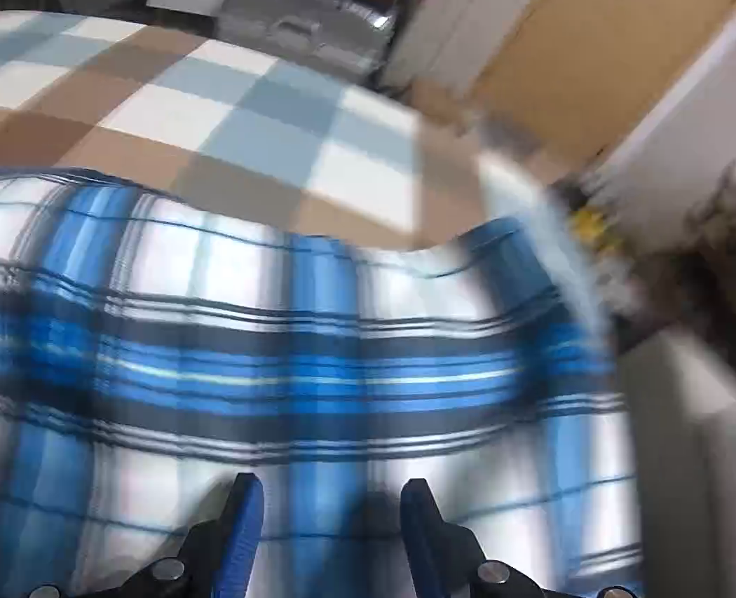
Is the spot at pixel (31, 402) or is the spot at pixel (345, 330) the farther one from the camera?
spot at pixel (345, 330)
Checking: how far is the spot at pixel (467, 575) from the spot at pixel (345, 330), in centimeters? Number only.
8.2
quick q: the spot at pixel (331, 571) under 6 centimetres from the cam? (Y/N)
N
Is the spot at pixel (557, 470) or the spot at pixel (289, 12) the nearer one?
spot at pixel (557, 470)
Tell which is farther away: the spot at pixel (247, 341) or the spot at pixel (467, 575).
spot at pixel (247, 341)
